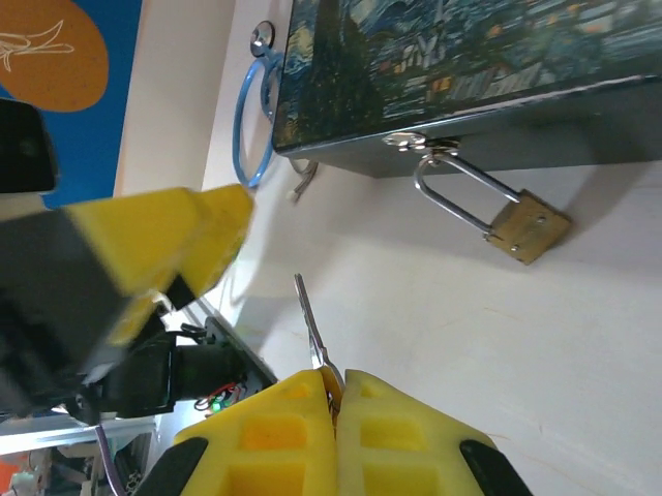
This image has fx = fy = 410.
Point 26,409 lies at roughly 14.5 cm from the camera.
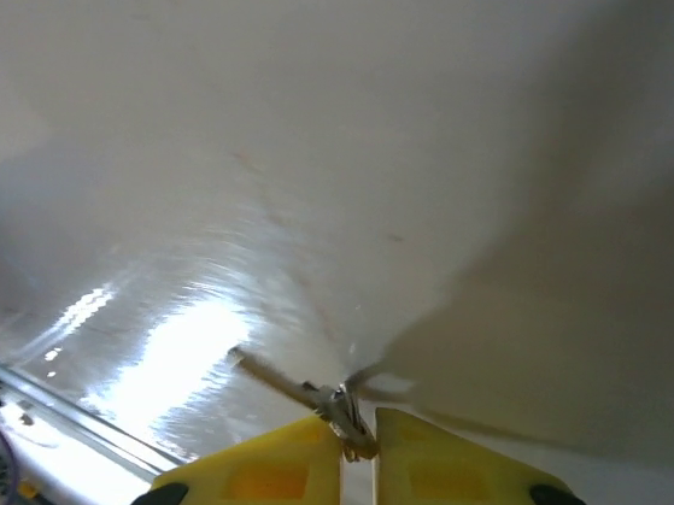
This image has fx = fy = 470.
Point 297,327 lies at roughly 9.1 cm from the camera.
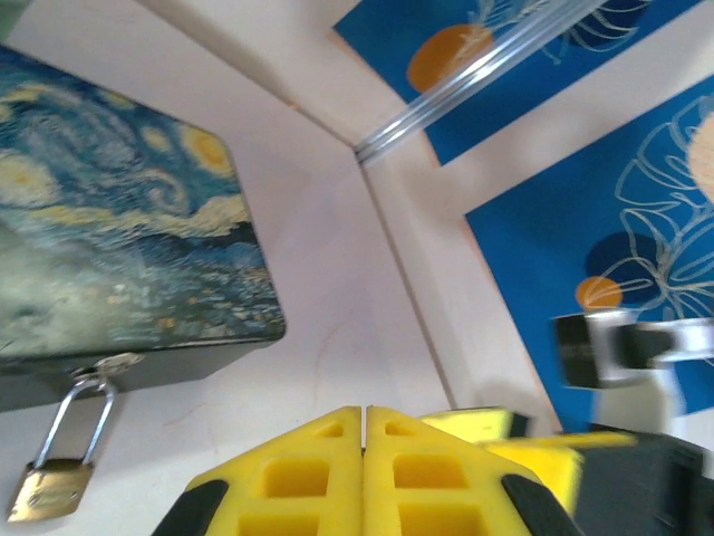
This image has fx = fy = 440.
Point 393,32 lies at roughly 72.1 cm from the camera.
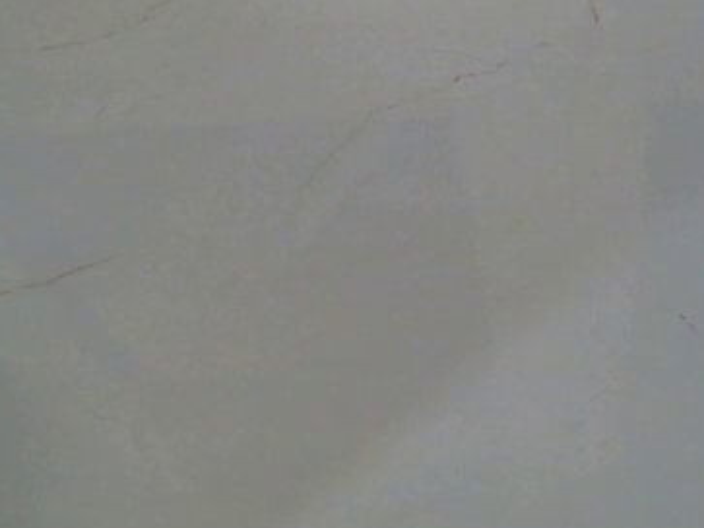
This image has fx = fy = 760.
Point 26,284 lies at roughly 27.4 cm from the camera.
